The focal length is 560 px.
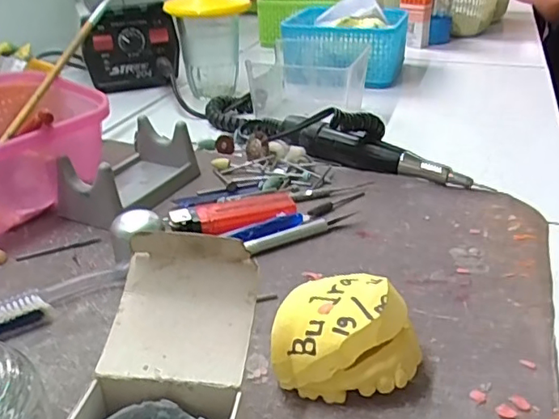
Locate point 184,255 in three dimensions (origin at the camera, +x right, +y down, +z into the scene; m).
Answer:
(-0.037, 0.018, 0.222)

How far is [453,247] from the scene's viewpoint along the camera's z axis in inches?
12.99

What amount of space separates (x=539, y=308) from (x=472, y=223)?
0.287 ft

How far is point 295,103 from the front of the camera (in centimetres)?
57.3

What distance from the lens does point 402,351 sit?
0.229m

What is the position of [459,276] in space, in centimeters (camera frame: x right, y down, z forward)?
(9.7, 3.6, 30.6)

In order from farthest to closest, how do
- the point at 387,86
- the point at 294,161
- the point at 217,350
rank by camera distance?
the point at 387,86
the point at 294,161
the point at 217,350

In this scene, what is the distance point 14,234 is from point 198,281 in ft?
0.636

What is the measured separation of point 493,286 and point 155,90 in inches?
17.41

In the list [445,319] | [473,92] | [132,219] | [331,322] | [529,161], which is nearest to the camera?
[331,322]

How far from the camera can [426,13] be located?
29.35 inches

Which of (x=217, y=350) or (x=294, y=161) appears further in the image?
(x=294, y=161)

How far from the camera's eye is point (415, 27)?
76.0cm

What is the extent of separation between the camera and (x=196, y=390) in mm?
194

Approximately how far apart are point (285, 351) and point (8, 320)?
136mm

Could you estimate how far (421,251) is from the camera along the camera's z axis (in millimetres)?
327

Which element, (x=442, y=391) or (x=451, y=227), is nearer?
(x=442, y=391)

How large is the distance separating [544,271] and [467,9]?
2.095ft

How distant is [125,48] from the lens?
60.7 cm

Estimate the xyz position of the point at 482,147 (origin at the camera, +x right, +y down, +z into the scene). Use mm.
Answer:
(330, -101, 917)

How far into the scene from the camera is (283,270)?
1.024ft

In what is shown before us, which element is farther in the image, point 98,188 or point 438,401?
point 98,188
